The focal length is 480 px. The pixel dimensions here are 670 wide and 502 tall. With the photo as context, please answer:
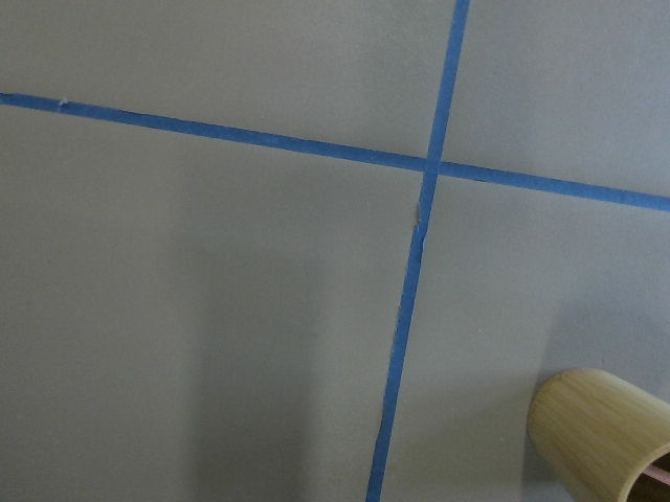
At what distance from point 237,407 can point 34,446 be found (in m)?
0.164

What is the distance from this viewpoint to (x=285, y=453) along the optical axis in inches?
14.29

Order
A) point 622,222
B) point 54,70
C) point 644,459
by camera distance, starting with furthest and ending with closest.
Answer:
point 54,70
point 622,222
point 644,459

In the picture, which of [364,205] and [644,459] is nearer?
[644,459]

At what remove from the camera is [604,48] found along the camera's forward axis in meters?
0.348

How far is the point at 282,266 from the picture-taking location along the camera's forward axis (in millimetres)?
362

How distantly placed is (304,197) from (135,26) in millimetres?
183

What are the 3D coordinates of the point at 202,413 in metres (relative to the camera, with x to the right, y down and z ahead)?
(-0.101, 0.124, 0.366)

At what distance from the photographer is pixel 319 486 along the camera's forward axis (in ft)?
1.187

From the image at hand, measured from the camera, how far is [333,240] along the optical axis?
0.360m

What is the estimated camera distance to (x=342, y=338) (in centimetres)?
36.0

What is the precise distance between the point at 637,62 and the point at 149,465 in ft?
1.538

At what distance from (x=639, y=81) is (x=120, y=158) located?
0.386 m

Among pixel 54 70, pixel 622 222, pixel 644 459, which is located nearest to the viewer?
pixel 644 459

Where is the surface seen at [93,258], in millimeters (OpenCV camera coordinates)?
(-185, 7, 370)

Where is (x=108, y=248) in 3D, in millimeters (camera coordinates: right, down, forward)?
(-174, -1, 369)

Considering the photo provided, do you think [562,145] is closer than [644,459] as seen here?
No

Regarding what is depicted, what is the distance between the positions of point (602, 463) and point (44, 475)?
39.0 centimetres

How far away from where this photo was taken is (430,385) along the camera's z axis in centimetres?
35.7

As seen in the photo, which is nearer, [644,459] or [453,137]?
[644,459]

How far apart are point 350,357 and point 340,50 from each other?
0.228m

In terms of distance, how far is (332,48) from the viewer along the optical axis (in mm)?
359

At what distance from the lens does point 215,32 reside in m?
0.364
